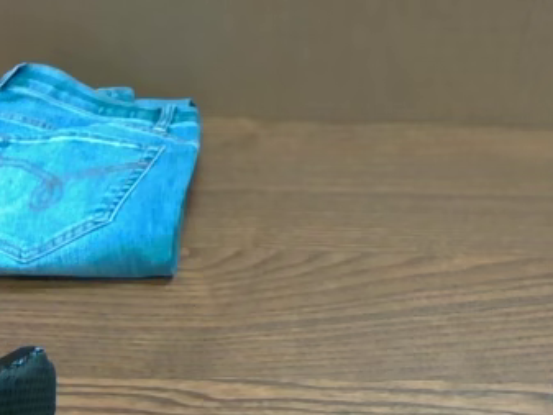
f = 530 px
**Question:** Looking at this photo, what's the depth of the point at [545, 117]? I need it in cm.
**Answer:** roughly 60.1 centimetres

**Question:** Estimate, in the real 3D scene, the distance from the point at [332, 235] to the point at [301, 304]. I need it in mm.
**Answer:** roughly 83 millimetres

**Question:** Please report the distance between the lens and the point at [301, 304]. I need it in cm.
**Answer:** roughly 35.8 centimetres

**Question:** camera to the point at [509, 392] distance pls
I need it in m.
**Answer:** roughly 0.292 metres

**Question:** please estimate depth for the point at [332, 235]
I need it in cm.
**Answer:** roughly 42.4 centimetres

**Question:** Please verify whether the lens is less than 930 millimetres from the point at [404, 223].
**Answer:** yes

